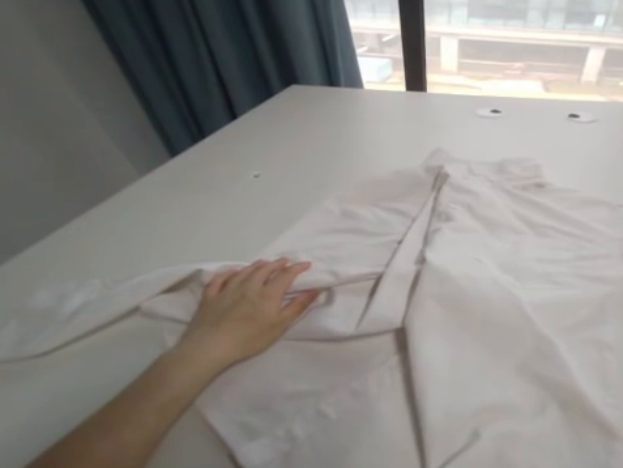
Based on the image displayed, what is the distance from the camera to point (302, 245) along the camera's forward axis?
0.517 meters

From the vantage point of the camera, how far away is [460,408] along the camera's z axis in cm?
28.6

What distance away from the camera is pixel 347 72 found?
1.282 m

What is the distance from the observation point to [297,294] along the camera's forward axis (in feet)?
1.434

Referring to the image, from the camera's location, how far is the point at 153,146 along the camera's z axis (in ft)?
5.098

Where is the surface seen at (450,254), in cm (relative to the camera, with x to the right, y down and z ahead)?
(13.9, 2.9, 40.2)

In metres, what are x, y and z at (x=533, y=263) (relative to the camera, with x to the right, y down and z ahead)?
(0.230, 0.042, 0.389)

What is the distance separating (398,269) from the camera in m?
0.413

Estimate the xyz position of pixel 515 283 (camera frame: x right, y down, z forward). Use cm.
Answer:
(19.6, 6.6, 36.4)

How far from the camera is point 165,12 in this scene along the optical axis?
1291 millimetres

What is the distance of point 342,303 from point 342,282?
32 millimetres

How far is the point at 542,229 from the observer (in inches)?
17.42

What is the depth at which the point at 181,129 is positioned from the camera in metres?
1.534
